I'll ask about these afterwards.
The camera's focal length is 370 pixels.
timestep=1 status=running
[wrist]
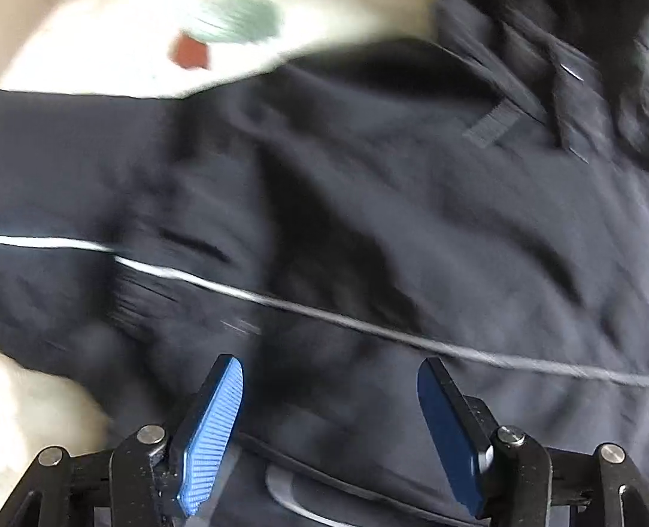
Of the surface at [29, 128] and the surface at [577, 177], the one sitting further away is the surface at [29, 128].
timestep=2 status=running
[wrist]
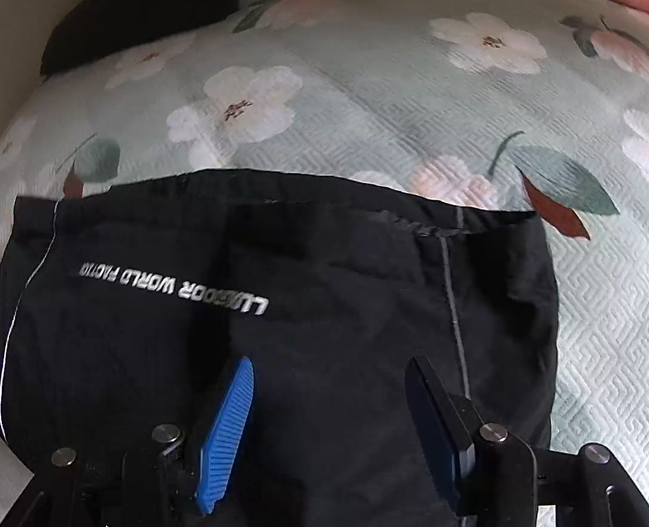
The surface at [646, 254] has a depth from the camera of 30cm.
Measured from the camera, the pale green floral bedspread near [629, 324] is 28cm away.
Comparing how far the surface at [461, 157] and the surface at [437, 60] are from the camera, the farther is the surface at [437, 60].
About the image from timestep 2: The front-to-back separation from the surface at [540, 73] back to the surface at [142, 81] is 19cm.
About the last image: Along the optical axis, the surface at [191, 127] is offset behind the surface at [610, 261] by 21cm.
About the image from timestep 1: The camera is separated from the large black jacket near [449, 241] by 16cm.
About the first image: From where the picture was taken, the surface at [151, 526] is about 4cm away.
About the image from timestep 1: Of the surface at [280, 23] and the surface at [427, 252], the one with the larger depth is the surface at [280, 23].
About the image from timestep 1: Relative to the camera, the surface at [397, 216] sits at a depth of 17cm.
